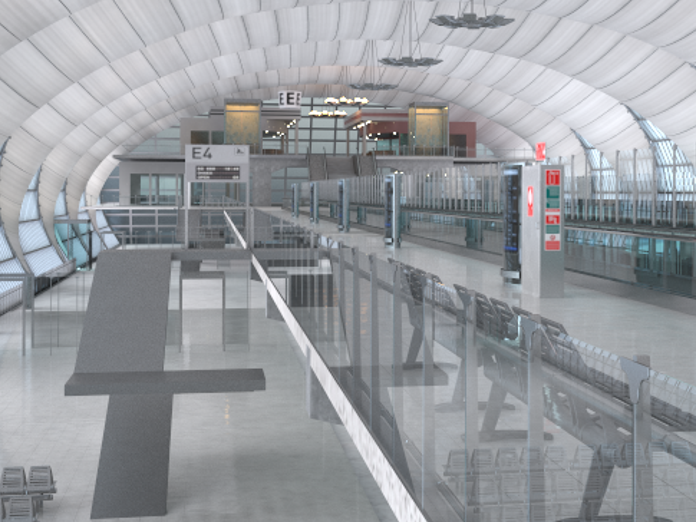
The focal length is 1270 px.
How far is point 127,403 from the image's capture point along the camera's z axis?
30116 millimetres

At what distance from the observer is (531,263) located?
17.6 m

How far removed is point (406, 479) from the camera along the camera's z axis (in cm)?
626

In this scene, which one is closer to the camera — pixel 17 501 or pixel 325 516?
pixel 17 501

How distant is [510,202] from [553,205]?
1.86 meters

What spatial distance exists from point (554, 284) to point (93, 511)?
12660 millimetres

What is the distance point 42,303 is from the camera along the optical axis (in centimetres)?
5117

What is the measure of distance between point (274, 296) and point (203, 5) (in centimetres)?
4609

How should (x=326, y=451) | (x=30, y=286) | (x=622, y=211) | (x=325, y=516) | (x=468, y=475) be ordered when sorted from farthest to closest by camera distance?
(x=30, y=286), (x=326, y=451), (x=325, y=516), (x=622, y=211), (x=468, y=475)

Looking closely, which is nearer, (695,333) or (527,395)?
(527,395)

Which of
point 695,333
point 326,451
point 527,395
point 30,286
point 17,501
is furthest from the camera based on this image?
point 30,286

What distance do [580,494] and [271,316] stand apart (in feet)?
63.6

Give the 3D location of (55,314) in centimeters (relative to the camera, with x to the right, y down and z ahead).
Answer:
(-1132, 205, 5126)

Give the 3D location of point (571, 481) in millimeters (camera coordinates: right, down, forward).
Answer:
(590, 580, 3350)

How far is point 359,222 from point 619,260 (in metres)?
32.4

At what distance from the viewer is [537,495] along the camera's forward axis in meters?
3.72

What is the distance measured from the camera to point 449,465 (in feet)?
16.8

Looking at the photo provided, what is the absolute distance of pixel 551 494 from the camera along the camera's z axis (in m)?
3.55

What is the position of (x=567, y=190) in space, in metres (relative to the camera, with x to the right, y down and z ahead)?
(4.51, -1.45, 25.84)

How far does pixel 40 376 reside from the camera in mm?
45576

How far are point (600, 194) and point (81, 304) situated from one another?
31.8 m

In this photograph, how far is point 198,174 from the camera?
3215 centimetres

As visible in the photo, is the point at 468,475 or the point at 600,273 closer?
the point at 468,475
